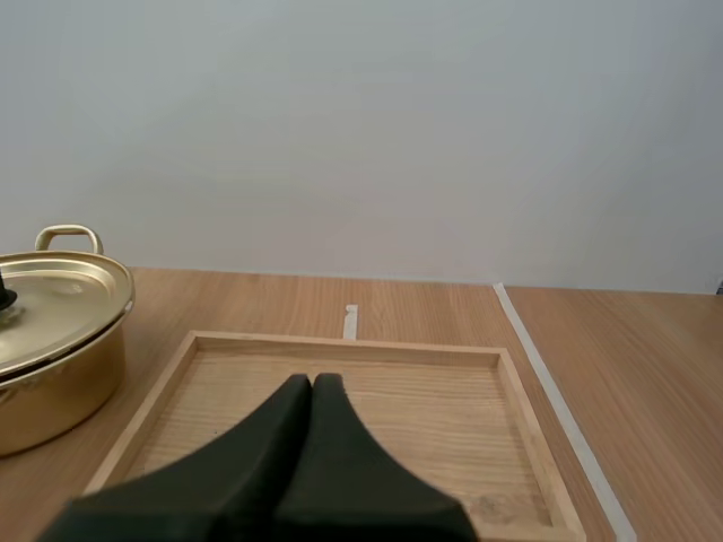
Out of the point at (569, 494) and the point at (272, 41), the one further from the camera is the point at (272, 41).
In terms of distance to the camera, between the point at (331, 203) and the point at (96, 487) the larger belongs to the point at (331, 203).
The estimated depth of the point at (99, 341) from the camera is 27.0 cm.
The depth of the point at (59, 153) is 43.6 cm.
